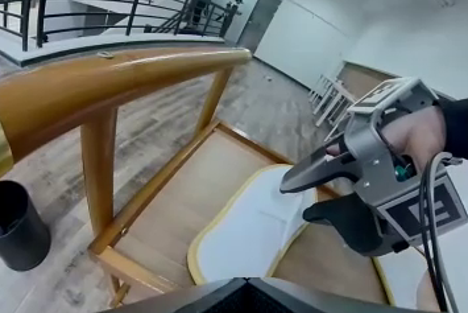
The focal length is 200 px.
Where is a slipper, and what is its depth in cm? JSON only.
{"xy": [245, 229], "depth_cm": 21.5}
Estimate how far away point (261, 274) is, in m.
0.181
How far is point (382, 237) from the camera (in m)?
0.154
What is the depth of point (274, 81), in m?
4.369
